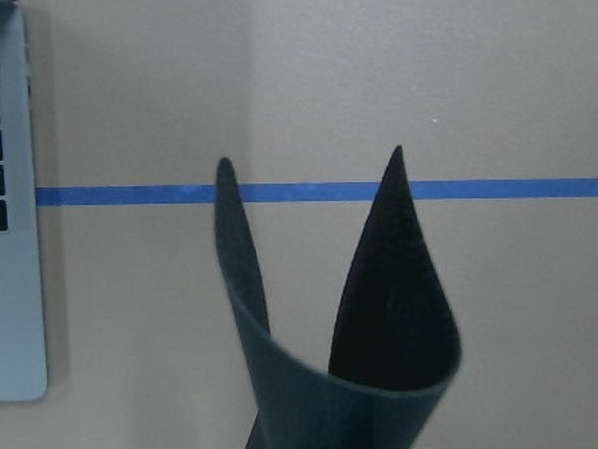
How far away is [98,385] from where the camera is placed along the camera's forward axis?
1.099ft

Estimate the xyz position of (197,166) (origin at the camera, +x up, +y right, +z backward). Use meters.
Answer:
(0.031, -0.055, -0.332)

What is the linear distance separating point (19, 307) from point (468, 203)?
0.250 metres

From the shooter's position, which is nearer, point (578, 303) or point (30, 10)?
point (30, 10)

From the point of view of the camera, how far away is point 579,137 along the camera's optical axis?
0.344 metres

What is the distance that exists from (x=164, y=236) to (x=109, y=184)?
0.134ft

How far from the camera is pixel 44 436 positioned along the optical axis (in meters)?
0.335

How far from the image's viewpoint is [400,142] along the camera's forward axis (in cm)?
33.9

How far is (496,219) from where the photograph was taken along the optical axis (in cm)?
34.4

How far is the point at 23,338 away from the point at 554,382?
0.968ft

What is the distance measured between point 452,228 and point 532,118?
0.071m

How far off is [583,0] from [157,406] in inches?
12.41

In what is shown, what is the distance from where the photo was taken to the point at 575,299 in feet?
1.146

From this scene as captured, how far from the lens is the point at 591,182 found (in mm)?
346

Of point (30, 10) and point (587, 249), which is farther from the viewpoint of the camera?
point (587, 249)

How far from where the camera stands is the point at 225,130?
1.091 ft

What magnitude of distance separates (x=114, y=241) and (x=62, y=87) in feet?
0.285

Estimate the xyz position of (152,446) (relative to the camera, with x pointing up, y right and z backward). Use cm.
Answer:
(-12.6, -8.3, -33.9)

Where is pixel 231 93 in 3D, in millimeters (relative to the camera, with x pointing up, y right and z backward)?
(70, -36, -332)

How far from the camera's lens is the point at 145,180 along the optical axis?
1.084 ft
